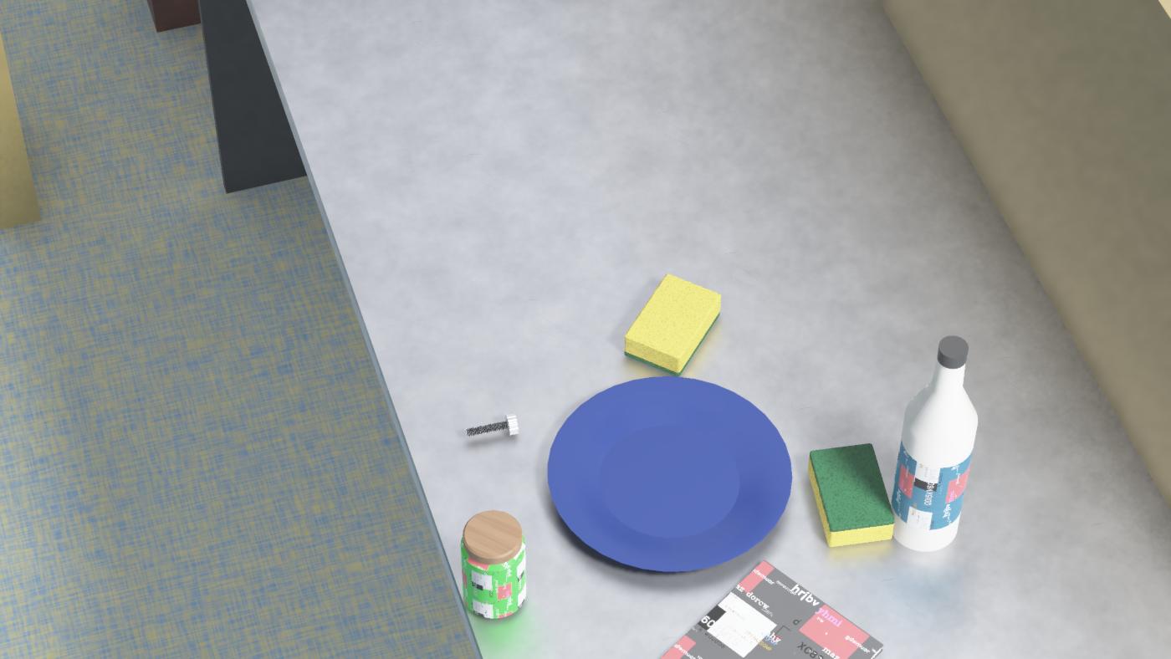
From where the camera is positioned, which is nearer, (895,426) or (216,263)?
(895,426)

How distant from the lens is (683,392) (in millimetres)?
3035

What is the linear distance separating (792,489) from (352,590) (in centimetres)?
105.9

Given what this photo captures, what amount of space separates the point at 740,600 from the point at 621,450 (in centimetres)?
24.1

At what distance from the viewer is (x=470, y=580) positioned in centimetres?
281.2

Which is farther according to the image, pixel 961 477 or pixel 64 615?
pixel 64 615

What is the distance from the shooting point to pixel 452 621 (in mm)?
3810

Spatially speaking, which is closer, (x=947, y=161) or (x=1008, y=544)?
(x=1008, y=544)

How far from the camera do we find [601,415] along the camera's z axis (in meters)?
3.015

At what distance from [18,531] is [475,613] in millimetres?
1270

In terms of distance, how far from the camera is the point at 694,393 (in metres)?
3.034

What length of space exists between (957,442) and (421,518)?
1.320 metres

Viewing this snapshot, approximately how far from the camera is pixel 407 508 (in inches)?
155.04

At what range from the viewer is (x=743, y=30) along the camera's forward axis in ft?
11.293

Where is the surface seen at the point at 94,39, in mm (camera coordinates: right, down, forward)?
(-836, -493, 4573)

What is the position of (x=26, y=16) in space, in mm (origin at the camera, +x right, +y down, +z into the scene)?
(-959, -537, 4609)

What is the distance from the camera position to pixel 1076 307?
10.104 feet
